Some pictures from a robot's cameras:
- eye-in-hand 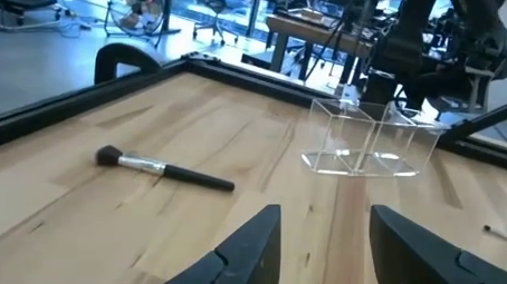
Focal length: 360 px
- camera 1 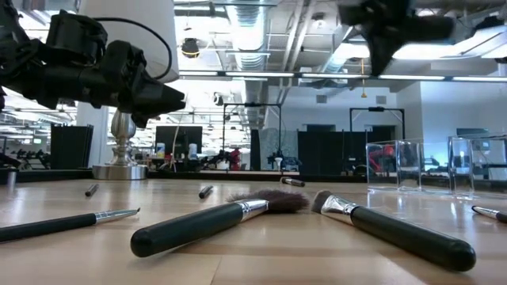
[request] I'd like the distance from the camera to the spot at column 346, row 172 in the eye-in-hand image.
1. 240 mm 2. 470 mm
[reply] 2.
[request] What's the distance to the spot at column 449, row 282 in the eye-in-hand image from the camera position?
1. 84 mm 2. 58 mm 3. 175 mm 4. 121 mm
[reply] 2.
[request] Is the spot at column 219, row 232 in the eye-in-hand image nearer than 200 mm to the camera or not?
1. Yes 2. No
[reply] 2.
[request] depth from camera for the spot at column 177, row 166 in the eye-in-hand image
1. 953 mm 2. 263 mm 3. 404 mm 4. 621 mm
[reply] 3.
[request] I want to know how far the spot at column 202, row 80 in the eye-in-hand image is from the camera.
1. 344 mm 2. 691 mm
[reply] 2.
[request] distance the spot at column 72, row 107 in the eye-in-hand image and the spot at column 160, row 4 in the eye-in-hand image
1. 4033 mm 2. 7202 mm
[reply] 1.
